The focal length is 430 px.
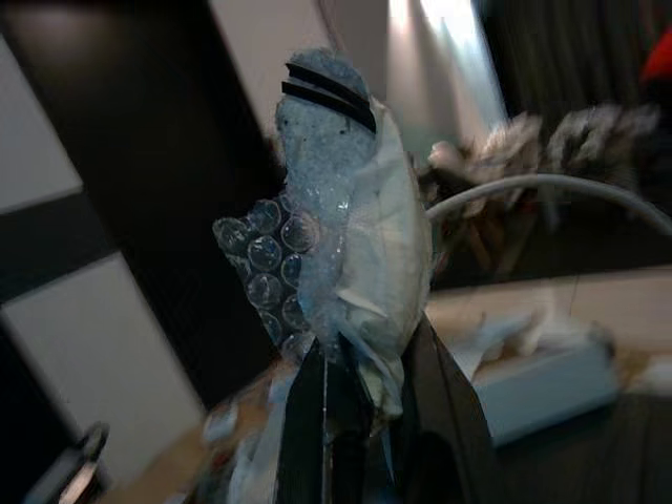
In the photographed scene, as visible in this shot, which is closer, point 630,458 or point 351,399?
point 351,399

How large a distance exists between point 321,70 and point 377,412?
2.98 inches

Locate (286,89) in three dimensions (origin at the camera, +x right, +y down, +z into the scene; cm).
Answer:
(-1.1, -3.8, 10.1)

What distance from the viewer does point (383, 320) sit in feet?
0.237

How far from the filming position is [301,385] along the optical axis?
0.075 m

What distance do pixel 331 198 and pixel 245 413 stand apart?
2.508ft

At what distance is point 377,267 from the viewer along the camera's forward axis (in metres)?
0.075

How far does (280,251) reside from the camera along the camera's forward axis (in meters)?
0.117

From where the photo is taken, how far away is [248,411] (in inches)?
30.48

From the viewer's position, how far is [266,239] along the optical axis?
11.9 cm

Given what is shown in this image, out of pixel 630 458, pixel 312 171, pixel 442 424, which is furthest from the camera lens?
pixel 630 458

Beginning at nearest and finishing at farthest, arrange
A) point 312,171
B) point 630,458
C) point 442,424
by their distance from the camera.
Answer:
point 442,424 → point 312,171 → point 630,458

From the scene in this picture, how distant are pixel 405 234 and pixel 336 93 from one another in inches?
1.61

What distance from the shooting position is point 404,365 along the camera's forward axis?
0.073m

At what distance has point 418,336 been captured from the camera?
75mm

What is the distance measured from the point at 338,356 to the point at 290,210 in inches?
1.97

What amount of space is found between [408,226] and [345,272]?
1.4 centimetres

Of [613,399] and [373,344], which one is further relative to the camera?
[613,399]

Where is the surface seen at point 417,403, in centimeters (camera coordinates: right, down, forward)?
(1.3, 2.5, 6.8)

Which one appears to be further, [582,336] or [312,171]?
[582,336]

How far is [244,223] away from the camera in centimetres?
12.2

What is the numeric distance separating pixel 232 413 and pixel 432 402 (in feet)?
2.666

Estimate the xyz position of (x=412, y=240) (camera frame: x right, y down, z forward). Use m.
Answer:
(0.014, -0.001, 0.077)
